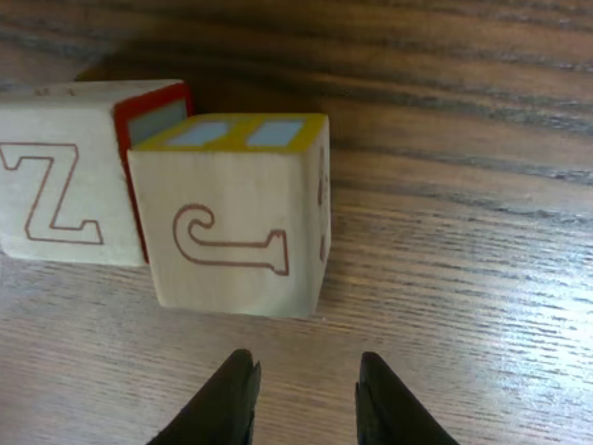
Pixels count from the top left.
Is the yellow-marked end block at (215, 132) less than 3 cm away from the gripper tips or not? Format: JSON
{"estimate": false}
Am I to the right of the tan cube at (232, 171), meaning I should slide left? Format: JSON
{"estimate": true}
